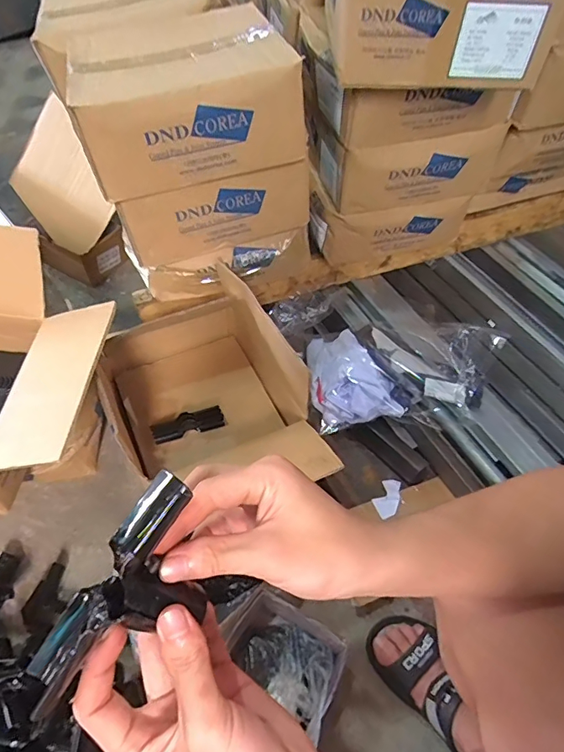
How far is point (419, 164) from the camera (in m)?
0.83
